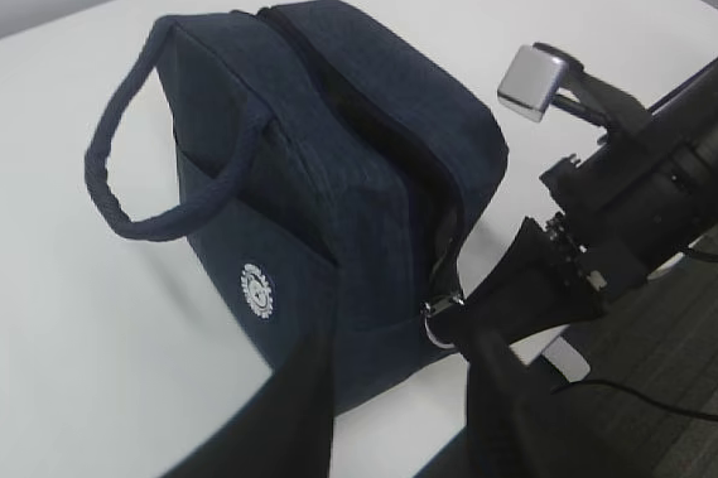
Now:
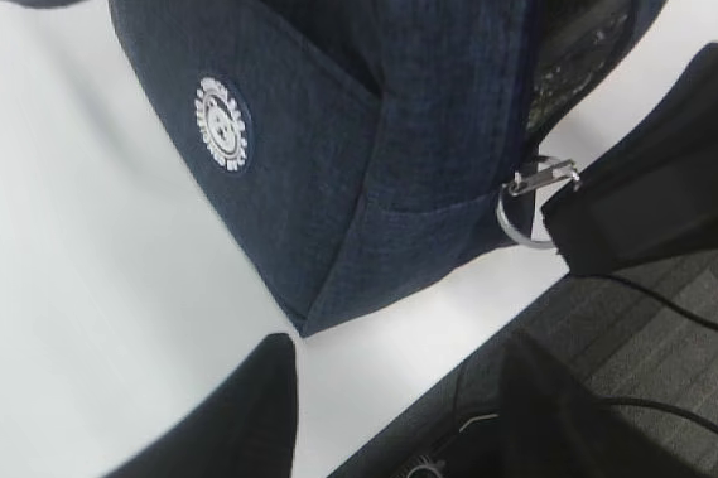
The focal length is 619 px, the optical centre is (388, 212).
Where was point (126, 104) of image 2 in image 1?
[195, 274]
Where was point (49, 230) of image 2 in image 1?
[147, 366]
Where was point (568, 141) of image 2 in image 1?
hidden
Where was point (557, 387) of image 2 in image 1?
on the gripper
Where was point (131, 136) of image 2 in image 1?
[199, 296]
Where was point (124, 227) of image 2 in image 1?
[196, 359]
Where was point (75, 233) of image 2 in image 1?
[163, 367]
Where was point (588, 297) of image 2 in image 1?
[620, 412]
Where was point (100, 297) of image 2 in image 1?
[182, 410]
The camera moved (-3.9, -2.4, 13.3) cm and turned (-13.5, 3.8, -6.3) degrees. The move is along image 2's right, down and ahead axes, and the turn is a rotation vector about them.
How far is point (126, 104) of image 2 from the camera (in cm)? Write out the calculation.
In image 1: (195, 274)
Lens distortion: small
Corrected for the turn = (195, 274) rotated by (13.5, -3.8, 6.3) degrees = (149, 103)
Shift in x = 149 − 126 = 23 px
Pixels from centre = 149 − 388 = -239 px
Depth = (focal length × move right − pixels from centre × move ahead) ÷ shift = (619 × (-3.9) − (-239) × 13.3) ÷ 23 = (-2414.1 − (-3178.7)) ÷ 23 = 764.6 ÷ 23 = 33.2 cm
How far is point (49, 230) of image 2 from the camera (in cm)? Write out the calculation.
In image 1: (147, 366)
Lens distortion: small
Corrected for the turn = (147, 366) rotated by (13.5, -3.8, 6.3) degrees = (98, 190)
Shift in x = 98 − 49 = 49 px
Pixels from centre = 98 − 388 = -290 px
Depth = (focal length × move right − pixels from centre × move ahead) ÷ shift = (619 × (-3.9) − (-290) × 13.3) ÷ 49 = (-2414.1 − (-3857)) ÷ 49 = 1442.9 ÷ 49 = 29.4 cm
